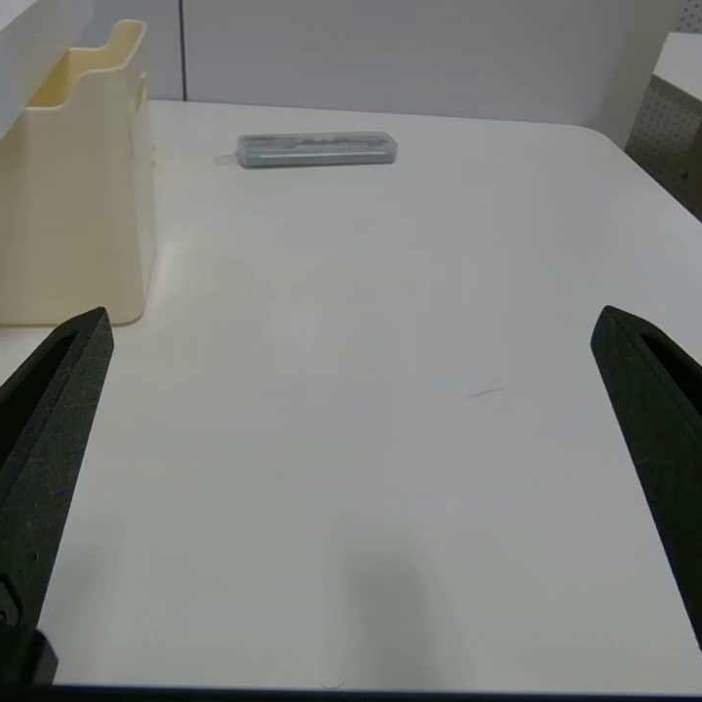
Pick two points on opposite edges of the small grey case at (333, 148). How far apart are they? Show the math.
Physical size ≈ 12.9 cm
Edge pixels: (237, 152), (397, 146)
Size in pixels = sqrt((397 - 237)^2 + (152 - 146)^2) = 160 px
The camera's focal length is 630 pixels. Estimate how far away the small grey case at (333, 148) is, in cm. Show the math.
Distance = focal length * physical size / size in pixels = 630 * 12.9 / 160 = 50.8 cm
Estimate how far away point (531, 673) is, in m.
0.20
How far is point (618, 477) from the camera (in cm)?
26.3
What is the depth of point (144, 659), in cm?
19.3
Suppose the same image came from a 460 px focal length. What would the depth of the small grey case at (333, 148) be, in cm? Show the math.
Distance = focal length * physical size / size in pixels = 460 * 12.9 / 160 = 37.1 cm
